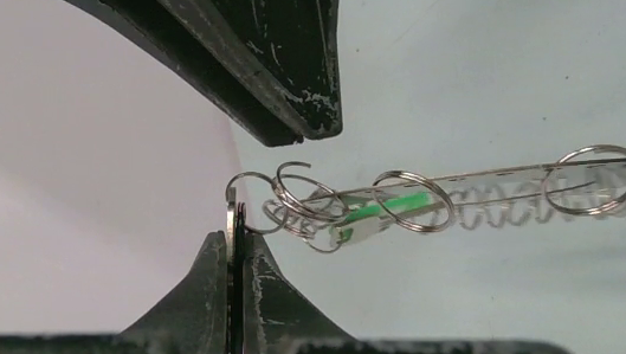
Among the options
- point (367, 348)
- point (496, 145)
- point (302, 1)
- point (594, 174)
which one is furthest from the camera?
point (496, 145)

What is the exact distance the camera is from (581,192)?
0.378 m

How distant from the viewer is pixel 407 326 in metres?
0.546

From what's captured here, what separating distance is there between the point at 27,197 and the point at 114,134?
0.147m

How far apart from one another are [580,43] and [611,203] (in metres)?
0.107

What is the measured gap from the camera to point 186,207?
744mm

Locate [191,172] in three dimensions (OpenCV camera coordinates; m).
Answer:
(-0.187, -0.007, 0.758)

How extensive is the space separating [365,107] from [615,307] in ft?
0.916

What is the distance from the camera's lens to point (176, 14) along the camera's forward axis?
0.411 feet

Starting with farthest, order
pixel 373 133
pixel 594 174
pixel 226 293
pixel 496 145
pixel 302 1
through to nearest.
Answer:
pixel 373 133, pixel 496 145, pixel 594 174, pixel 302 1, pixel 226 293

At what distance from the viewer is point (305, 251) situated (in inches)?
26.90

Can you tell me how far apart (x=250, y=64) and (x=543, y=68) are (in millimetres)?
313

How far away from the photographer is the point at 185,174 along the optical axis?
75.3 centimetres

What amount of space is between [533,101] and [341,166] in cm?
24.0

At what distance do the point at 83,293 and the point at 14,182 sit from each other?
0.173 meters

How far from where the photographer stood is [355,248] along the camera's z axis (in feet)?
1.955

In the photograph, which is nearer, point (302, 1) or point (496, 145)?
point (302, 1)

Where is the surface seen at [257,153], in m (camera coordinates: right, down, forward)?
(-0.084, -0.035, 0.749)

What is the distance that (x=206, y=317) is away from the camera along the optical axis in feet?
0.270

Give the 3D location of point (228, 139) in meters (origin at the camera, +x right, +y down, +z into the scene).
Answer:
(-0.136, -0.060, 0.803)

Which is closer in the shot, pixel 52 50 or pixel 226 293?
pixel 226 293

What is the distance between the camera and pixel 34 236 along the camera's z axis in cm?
62.8
